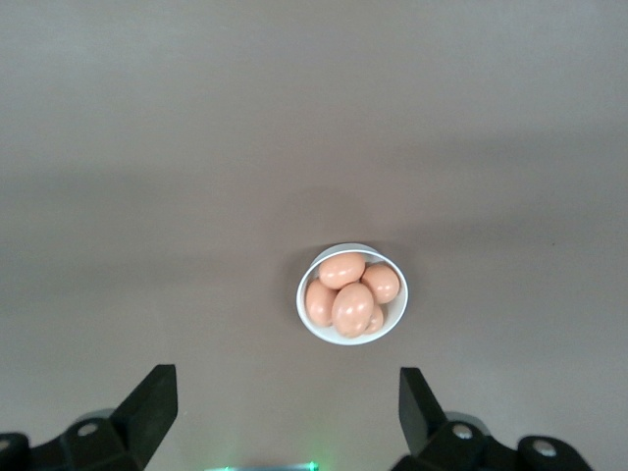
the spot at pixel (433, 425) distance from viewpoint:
11 centimeters.
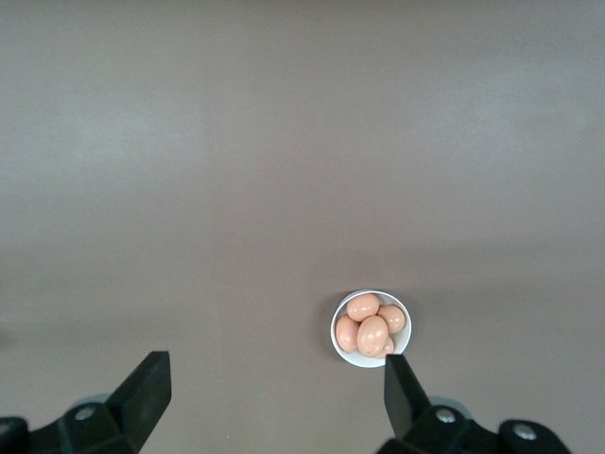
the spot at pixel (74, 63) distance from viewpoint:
51 centimeters.
